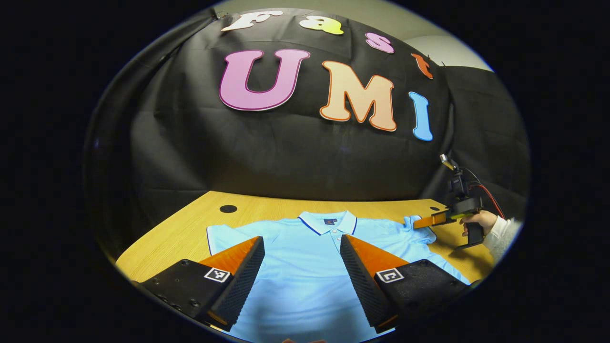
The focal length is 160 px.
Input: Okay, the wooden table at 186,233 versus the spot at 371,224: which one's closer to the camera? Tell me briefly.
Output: The wooden table at 186,233 is nearer.
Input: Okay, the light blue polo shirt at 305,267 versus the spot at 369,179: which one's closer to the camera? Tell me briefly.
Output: The light blue polo shirt at 305,267 is nearer.
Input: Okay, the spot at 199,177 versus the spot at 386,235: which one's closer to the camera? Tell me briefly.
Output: The spot at 386,235 is nearer.
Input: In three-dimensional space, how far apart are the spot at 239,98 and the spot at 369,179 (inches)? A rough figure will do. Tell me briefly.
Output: Around 22 inches.
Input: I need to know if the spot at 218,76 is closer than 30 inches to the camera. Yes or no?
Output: yes
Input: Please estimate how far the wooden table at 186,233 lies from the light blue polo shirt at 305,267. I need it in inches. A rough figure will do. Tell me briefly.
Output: I get 10 inches.
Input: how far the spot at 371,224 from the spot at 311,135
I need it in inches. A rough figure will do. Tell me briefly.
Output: It's about 14 inches.
